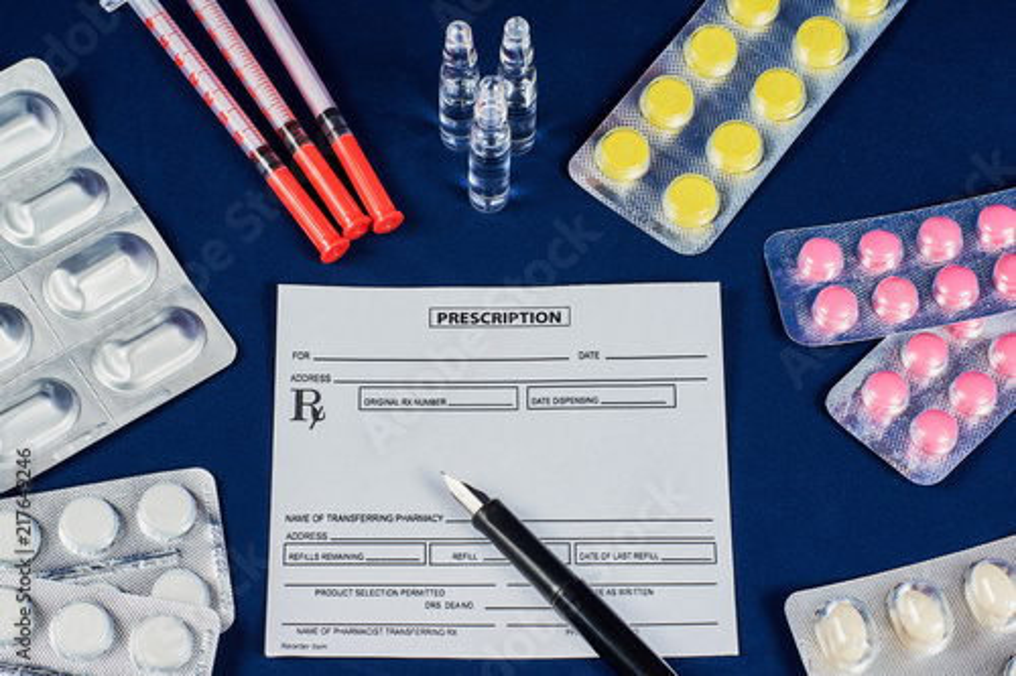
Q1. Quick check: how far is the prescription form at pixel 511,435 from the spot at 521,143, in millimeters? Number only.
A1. 72

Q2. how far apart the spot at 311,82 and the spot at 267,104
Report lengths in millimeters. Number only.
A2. 12

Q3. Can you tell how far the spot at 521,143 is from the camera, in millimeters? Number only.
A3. 418

